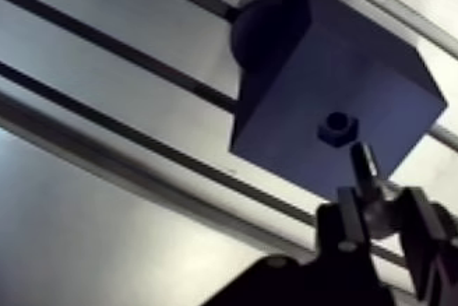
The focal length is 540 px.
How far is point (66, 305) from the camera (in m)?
0.403
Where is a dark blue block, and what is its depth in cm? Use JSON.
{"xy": [328, 66], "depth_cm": 22.7}
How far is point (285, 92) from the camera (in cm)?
23.3
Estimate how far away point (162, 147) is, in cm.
33.9
